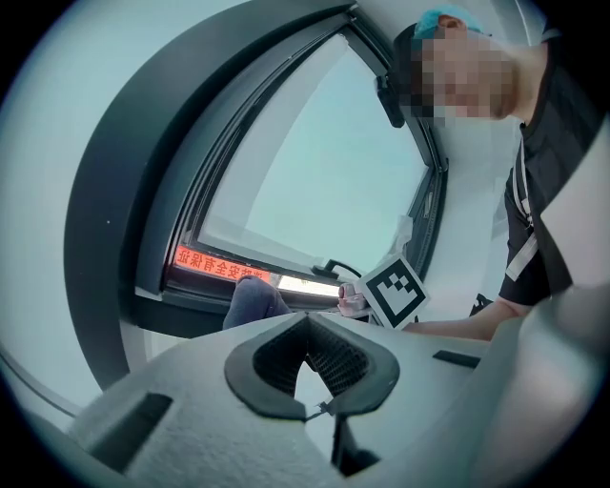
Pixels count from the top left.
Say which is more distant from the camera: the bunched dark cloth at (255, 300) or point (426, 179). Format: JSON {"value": "point (426, 179)"}
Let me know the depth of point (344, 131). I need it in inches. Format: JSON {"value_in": 14.0}
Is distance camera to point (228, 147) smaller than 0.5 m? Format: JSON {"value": true}
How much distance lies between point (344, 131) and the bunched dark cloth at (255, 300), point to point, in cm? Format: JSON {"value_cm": 47.7}
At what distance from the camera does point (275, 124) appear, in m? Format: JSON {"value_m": 0.275}
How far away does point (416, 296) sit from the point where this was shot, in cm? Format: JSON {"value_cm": 11.9}
